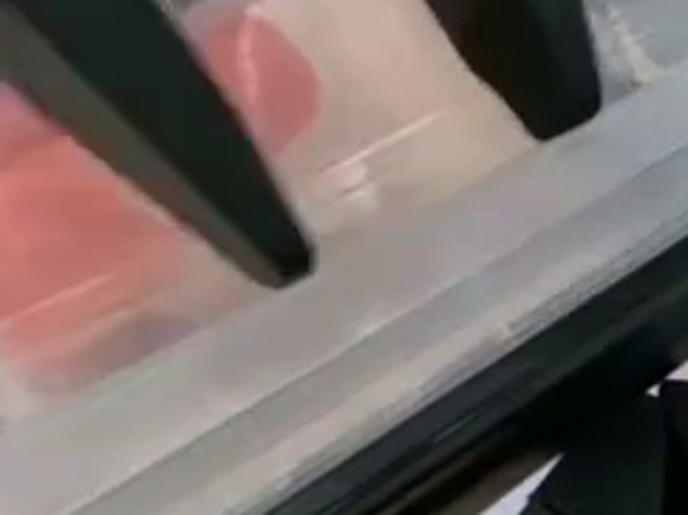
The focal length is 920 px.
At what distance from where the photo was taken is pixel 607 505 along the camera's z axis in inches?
2.76

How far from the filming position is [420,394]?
102 millimetres

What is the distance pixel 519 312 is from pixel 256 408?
3.0 centimetres

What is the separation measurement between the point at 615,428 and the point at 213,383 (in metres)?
0.044

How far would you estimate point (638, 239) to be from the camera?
10.4 cm

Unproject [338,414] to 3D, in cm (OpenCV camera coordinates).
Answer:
(0.0, 1.7, 10.2)

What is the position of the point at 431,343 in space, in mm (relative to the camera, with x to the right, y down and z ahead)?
(10, 10, 104)

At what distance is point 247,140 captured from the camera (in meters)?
0.110

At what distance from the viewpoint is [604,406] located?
0.102 metres

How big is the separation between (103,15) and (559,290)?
56 millimetres

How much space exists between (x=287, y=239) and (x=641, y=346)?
4.3 centimetres

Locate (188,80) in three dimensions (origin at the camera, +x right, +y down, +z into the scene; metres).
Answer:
(-0.016, -0.019, 0.108)

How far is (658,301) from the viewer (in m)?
0.100

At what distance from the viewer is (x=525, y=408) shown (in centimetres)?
9.8

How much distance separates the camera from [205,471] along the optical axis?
0.101 m

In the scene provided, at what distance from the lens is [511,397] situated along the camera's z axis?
9.8 centimetres
